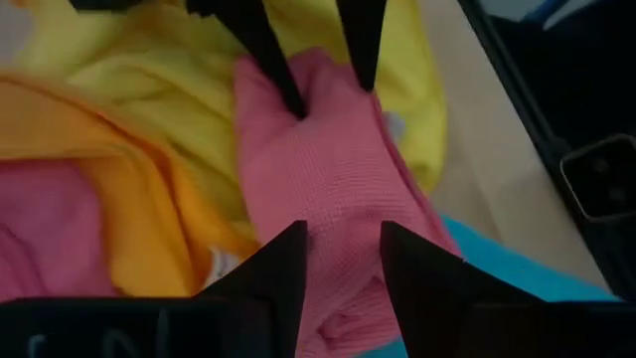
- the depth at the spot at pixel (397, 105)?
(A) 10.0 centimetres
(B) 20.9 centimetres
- B
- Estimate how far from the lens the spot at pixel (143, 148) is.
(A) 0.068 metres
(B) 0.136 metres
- B
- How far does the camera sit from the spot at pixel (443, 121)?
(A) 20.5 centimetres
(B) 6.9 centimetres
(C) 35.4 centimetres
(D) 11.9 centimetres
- A
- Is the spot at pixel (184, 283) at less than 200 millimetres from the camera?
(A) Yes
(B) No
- A
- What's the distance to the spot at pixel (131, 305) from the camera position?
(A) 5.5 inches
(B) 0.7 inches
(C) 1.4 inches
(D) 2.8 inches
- C
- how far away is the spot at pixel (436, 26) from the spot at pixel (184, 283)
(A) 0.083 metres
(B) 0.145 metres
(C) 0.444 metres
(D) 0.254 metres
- D
